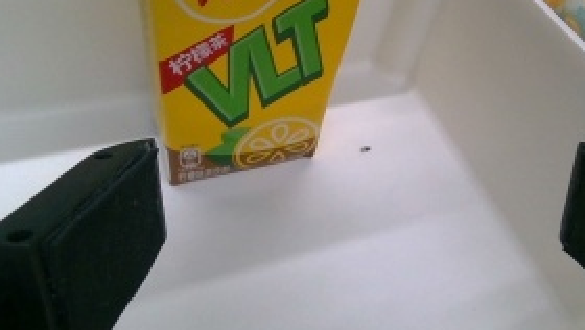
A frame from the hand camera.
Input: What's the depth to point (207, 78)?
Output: 15.0 centimeters
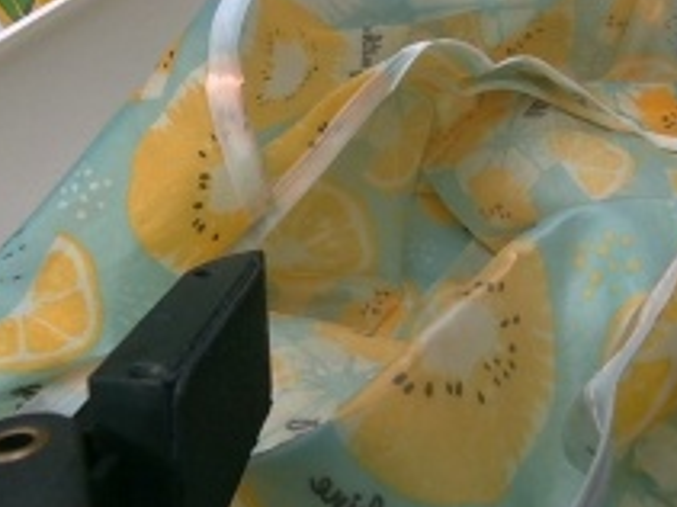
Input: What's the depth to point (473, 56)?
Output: 18.8 centimeters
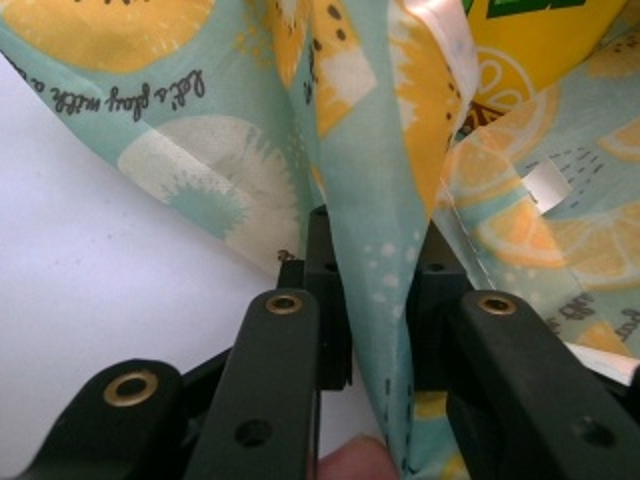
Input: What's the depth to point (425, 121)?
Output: 6.0 centimeters
